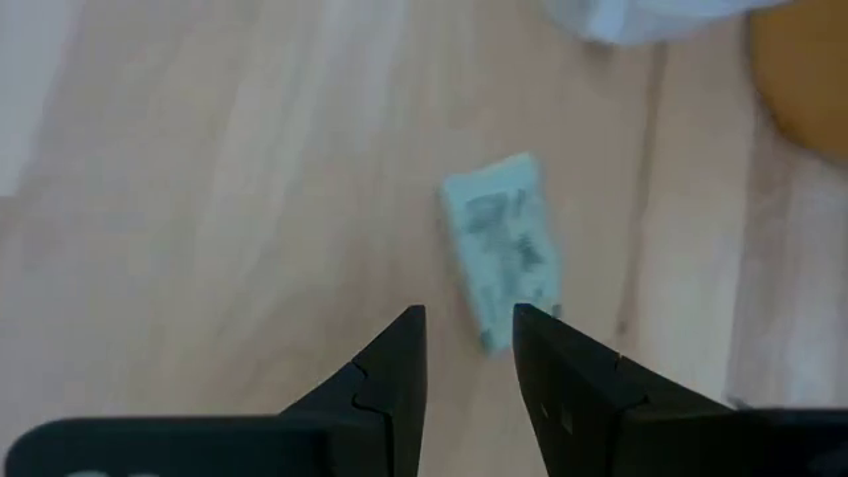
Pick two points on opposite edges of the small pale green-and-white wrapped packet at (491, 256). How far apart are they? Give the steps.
Actual size ≈ 3.5 cm
Edge pixels: (459, 265), (552, 241)
Size in pixels = √((552 - 459)² + (265 - 241)²) = 96 px
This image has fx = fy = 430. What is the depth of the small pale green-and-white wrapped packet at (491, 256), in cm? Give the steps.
Depth = focal length × actual size / size in pixels = 430 × 3.5 / 96 = 15.7 cm
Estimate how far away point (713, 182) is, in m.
0.168
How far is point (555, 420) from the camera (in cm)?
8.0
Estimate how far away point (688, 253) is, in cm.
16.2
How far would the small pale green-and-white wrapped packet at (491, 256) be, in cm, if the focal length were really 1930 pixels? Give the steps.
Depth = focal length × actual size / size in pixels = 1930 × 3.5 / 96 = 70.4 cm
